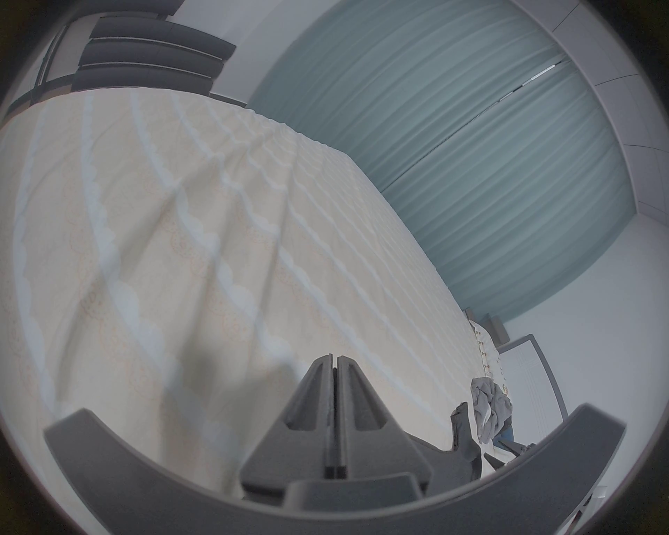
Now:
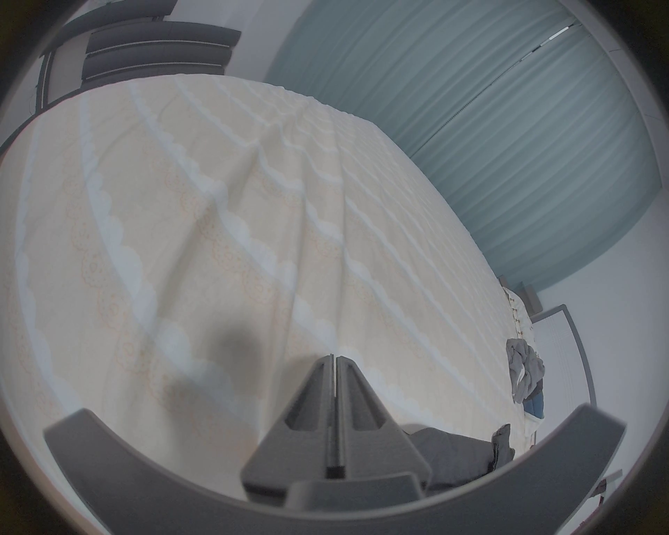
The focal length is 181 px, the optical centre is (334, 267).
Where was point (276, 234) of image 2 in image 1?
[171, 311]
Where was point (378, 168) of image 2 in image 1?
[338, 207]
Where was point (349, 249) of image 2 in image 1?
[269, 323]
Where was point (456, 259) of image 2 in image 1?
[419, 304]
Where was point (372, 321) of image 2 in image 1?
hidden
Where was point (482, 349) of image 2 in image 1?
[443, 403]
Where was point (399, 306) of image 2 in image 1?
hidden
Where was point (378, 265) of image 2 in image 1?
[310, 337]
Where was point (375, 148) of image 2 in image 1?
[342, 182]
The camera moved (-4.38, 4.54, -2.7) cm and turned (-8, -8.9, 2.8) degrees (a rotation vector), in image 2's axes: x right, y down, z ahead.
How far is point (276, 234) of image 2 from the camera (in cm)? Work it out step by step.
In image 1: (171, 311)
Lens distortion: too large to triangulate
Estimated depth ≈ 13.7 cm
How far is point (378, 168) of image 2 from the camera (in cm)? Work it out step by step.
In image 1: (338, 207)
Lens distortion: too large to triangulate
Estimated depth ≈ 39.0 cm
